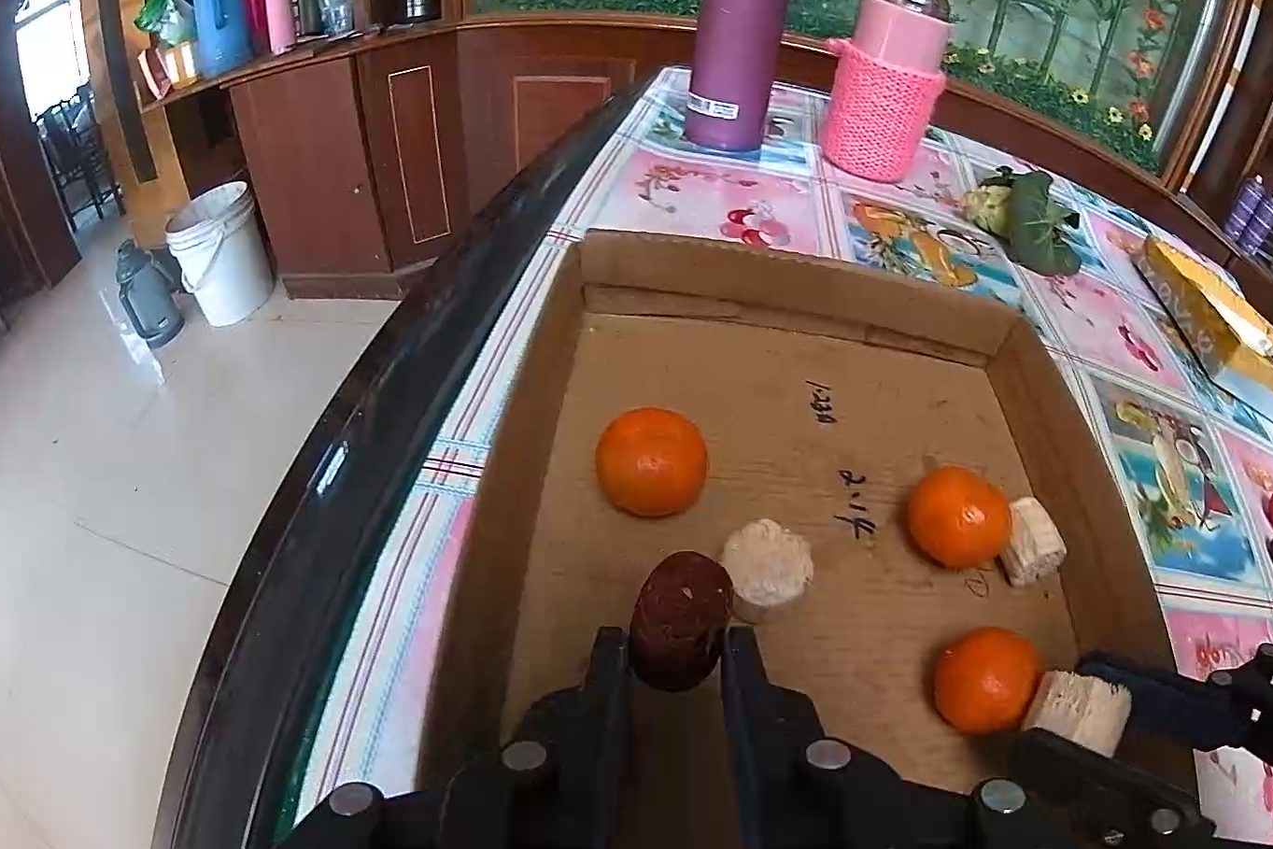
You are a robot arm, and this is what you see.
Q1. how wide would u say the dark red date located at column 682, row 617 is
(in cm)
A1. around 2.0 centimeters

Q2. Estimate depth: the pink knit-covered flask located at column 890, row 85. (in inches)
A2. around 12.1 inches

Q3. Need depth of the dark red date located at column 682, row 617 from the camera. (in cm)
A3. around 11.7 centimeters

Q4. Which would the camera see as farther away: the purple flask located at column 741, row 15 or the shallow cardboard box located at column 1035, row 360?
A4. the purple flask

